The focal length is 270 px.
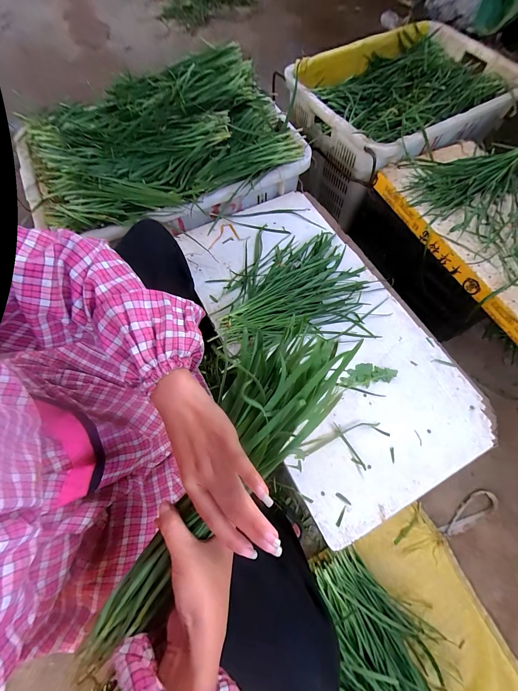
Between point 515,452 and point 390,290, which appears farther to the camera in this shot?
point 515,452

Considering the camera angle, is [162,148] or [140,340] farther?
[162,148]

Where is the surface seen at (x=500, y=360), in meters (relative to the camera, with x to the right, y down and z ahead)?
(0.739, 0.046, 0.821)

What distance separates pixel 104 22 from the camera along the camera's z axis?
1266mm

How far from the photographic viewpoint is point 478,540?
0.638 meters

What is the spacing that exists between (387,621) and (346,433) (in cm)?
43.2

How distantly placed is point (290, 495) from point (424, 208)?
0.790m

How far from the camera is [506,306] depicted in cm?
56.6

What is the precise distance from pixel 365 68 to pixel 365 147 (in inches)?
17.34

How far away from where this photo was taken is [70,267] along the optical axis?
248mm

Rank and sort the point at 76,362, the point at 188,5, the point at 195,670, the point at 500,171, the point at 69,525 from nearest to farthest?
the point at 195,670 < the point at 69,525 < the point at 76,362 < the point at 500,171 < the point at 188,5

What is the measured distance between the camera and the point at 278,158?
2.007 feet

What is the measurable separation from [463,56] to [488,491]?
128.6cm

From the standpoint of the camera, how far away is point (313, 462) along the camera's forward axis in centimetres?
46.9

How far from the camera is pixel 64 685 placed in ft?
1.755

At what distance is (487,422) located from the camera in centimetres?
48.7

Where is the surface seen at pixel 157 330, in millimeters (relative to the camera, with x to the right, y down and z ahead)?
(-93, -13, 247)

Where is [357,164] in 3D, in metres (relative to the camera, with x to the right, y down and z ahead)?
(0.273, -0.505, 0.749)

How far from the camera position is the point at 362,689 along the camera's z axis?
490 mm

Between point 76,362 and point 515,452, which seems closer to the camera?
point 76,362

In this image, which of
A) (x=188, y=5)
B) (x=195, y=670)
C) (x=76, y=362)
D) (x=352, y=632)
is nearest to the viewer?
(x=195, y=670)

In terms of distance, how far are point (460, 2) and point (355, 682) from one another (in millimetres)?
2694

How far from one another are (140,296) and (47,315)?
95 millimetres
